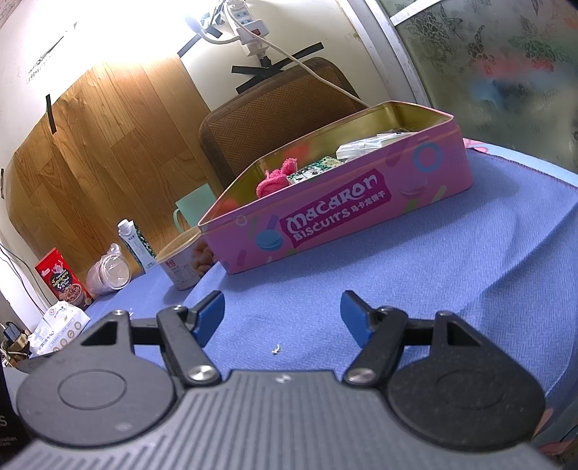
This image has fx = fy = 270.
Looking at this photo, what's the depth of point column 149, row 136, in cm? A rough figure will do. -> 56
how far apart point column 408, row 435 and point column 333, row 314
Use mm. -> 151
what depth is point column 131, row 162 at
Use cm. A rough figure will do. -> 58
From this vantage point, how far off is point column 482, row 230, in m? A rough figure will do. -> 0.16
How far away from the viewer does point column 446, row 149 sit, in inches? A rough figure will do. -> 8
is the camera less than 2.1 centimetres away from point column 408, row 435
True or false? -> False.
